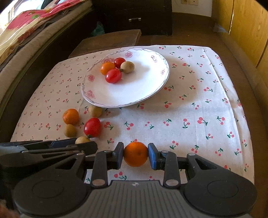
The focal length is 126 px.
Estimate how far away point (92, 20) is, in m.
0.663
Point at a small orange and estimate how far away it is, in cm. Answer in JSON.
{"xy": [135, 156], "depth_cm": 12.6}
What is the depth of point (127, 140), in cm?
19.9
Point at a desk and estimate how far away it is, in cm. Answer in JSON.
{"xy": [192, 107], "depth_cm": 20.6}
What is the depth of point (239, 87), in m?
0.505
